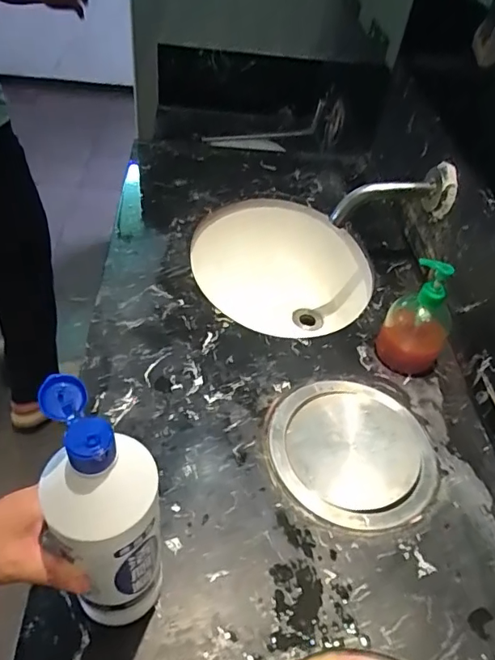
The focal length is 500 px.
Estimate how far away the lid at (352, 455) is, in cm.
61.1
